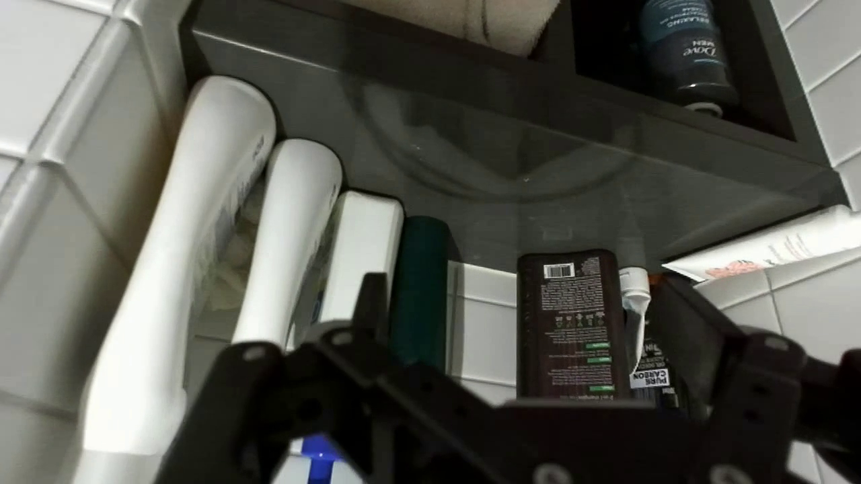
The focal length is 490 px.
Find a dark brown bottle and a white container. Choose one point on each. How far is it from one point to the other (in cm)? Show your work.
Dark brown bottle: at (572, 316), depth ≈ 39.5 cm
White container: at (360, 259), depth ≈ 34.0 cm
Offset across the image ≈ 16.9 cm
Depth offset = 39.5 - 34.0 = 5.5 cm
Distance = √(offset across the image² + depth offset²) = √(16.9² + 5.5²) = 17.8 cm
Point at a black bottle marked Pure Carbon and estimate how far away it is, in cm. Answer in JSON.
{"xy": [649, 378], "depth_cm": 41.6}
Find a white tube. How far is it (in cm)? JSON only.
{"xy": [773, 245], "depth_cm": 35.2}
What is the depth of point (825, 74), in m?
0.397
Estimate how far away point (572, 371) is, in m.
0.379
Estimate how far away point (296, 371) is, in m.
0.110
